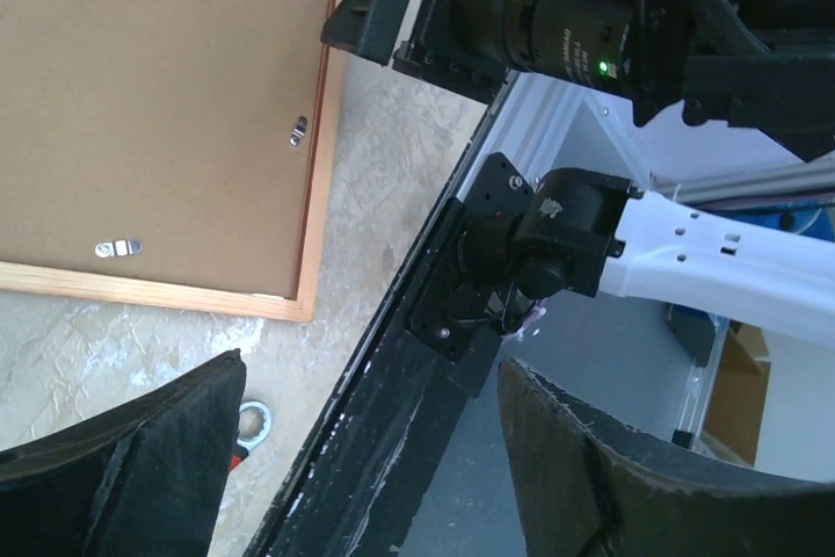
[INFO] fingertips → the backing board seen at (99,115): 24.3 centimetres.
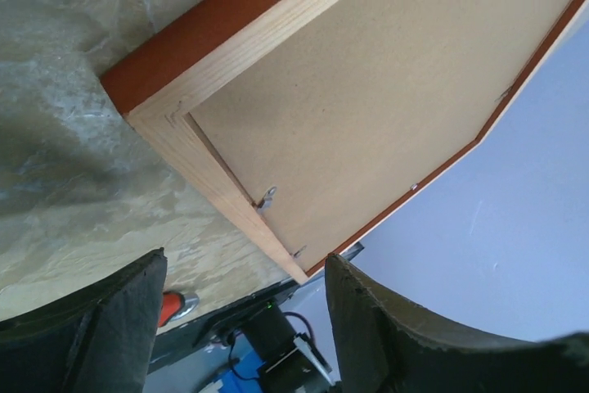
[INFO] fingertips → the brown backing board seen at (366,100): 11.3 centimetres.
